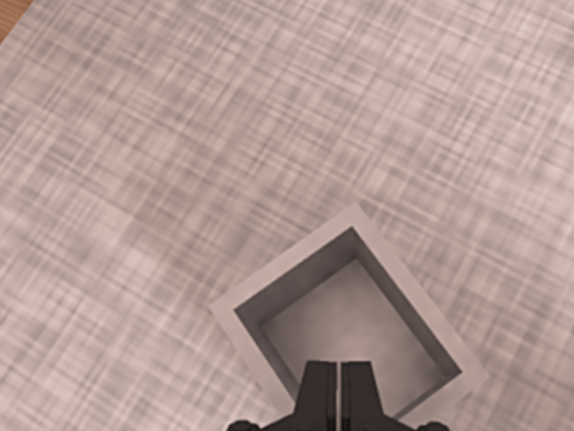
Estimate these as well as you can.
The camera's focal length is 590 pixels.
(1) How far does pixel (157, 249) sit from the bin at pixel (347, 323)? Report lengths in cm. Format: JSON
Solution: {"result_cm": 11.6}
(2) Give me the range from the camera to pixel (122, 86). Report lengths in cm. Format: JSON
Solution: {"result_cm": 37.7}
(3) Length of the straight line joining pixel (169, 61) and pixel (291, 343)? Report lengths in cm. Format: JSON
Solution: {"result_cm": 18.9}
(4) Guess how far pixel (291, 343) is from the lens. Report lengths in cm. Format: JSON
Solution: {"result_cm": 31.2}
